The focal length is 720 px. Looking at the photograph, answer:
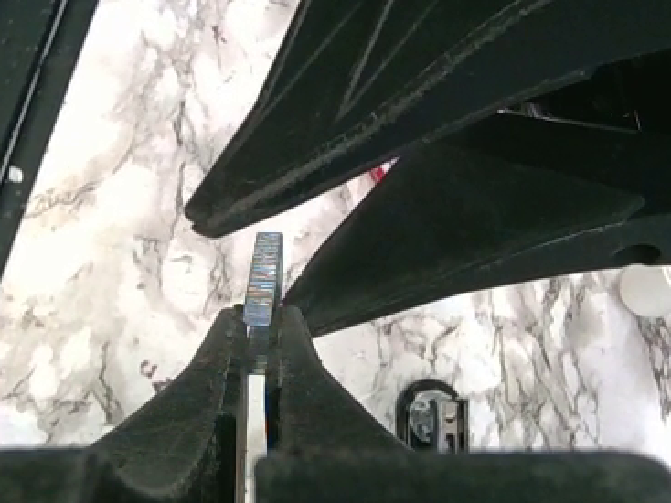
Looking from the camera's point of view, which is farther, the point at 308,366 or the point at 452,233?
the point at 452,233

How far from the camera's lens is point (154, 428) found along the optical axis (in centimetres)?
8.4

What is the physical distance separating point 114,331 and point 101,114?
0.425 feet

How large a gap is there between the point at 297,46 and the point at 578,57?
0.062 m

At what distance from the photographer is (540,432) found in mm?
402

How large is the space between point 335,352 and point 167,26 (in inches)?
8.90

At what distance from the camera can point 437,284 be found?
15.8cm

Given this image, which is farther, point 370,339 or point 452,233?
point 370,339

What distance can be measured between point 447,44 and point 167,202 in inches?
11.33

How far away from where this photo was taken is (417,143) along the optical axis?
130 mm

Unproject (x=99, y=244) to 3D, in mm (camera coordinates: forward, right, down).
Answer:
(380, -127, -4)

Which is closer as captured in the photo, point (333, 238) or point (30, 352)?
point (333, 238)

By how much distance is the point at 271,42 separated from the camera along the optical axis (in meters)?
0.452

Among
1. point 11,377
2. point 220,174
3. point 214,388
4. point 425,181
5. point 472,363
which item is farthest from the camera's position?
point 472,363

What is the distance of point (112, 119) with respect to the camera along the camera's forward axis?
407mm

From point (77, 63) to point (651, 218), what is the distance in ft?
1.188

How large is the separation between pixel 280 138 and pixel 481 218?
49mm

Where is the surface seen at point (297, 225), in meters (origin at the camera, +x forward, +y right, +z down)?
(0.411, -0.022, -0.015)

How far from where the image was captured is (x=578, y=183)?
0.502 ft

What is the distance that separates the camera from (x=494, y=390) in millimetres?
404

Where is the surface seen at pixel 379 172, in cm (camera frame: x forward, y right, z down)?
(42.6, 2.5, -4.7)

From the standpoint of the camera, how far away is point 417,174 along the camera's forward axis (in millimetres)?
177

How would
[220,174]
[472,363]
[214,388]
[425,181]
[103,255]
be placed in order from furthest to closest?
[472,363] > [103,255] > [425,181] > [220,174] > [214,388]
